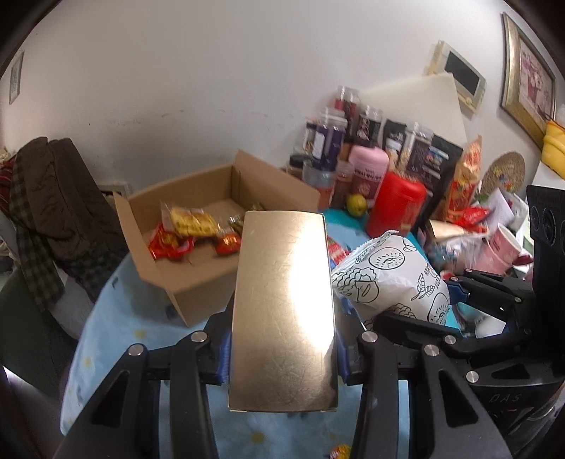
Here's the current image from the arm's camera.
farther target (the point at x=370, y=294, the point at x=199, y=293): The point at x=199, y=293
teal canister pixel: Not found
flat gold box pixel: x=283, y=311
